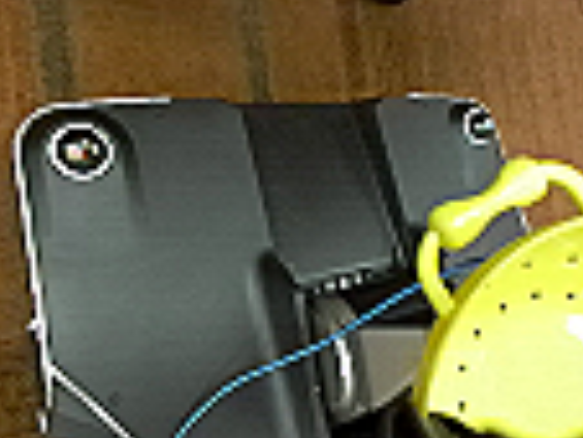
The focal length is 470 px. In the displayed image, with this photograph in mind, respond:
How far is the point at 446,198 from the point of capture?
64.1 cm

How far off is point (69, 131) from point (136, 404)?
0.265m

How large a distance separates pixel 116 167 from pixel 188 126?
8.4 cm

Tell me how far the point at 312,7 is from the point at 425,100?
37.7 centimetres

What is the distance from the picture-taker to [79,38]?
2.484ft

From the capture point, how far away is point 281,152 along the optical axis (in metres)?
0.587

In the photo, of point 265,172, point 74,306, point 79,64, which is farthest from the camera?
point 79,64

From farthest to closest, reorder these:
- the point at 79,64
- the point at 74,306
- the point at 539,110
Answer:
1. the point at 539,110
2. the point at 79,64
3. the point at 74,306

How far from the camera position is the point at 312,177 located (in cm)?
59.6

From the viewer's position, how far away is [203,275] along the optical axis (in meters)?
0.481

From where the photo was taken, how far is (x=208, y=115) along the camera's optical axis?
0.516 metres

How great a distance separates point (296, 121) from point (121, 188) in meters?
0.242

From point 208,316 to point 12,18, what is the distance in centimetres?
56.9

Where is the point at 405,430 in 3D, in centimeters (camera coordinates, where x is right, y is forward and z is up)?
(3.9, 15.8, -7.3)

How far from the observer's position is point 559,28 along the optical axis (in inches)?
43.42

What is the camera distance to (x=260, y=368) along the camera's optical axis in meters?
0.455

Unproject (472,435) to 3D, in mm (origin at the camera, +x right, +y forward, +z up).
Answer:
(57, 142, -68)

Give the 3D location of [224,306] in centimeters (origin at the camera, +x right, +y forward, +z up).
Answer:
(-6.7, 48.1, -8.9)

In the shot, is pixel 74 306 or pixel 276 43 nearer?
pixel 74 306

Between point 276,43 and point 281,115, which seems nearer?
point 281,115

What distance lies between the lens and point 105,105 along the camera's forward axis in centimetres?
48.5

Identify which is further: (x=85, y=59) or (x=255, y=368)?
(x=85, y=59)

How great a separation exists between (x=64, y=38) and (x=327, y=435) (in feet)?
2.249
